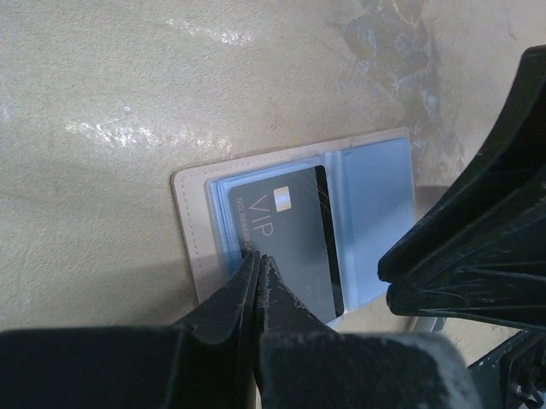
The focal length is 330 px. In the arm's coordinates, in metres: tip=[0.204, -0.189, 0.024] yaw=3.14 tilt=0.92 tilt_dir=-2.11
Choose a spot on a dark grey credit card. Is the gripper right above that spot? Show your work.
Dark grey credit card: at (281, 212)
Where the gripper would land: (245, 256)
Offset right in the picture ≈ 0.016 m
Offset up in the picture ≈ 0.020 m
Picture right, in the arm's axes = (cos(yaw), sin(yaw)) = (cos(3.14), sin(3.14)) = (-1.000, 0.002)
Picture up, in the arm's axes = (-sin(yaw), cos(yaw)) = (-0.002, -1.000)
Move = offset right × picture right + offset up × picture up = 0.016 × (-1.000, 0.002) + 0.020 × (-0.002, -1.000) = (-0.016, -0.020) m
New position = tip + move = (0.204, -0.189) + (-0.016, -0.020) = (0.188, -0.209) m
Length of the move = √((-0.016)² + (-0.020)²) = 0.026 m
Lined up (within 0.02 m)? 0.026 ≥ 0.02, so no
